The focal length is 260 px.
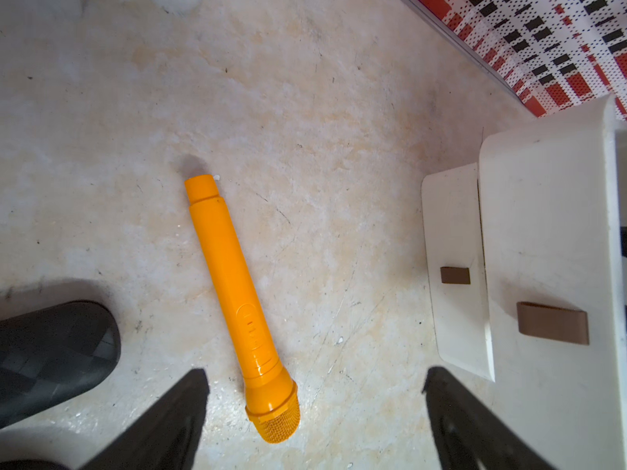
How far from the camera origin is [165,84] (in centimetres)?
23.6

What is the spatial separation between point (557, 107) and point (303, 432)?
0.81 metres

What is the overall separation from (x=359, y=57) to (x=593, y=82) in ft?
1.79

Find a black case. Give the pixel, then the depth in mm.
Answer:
(26, 349), 167 mm

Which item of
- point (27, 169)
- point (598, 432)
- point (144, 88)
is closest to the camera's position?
point (598, 432)

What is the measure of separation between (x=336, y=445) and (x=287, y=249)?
224mm

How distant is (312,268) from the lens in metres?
0.30

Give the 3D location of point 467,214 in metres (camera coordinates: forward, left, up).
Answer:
(0.335, -0.197, 0.024)

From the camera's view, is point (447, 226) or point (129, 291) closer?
point (129, 291)

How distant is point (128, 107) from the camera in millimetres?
223

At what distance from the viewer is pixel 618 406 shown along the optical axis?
15.8 cm

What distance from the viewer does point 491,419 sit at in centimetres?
6.9

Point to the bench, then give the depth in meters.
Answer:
(302, 122), 0.301 meters

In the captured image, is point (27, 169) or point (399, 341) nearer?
point (27, 169)

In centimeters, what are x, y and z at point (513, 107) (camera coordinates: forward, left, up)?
(53.1, -40.7, 24.3)

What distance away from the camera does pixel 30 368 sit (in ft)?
0.55

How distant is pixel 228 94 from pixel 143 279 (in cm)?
18.0

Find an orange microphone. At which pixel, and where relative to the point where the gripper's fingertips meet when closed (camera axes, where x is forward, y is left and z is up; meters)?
(234, 293), offset (0.135, 0.069, 0.002)

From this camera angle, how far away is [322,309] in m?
0.31

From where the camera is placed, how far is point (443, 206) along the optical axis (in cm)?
36.2
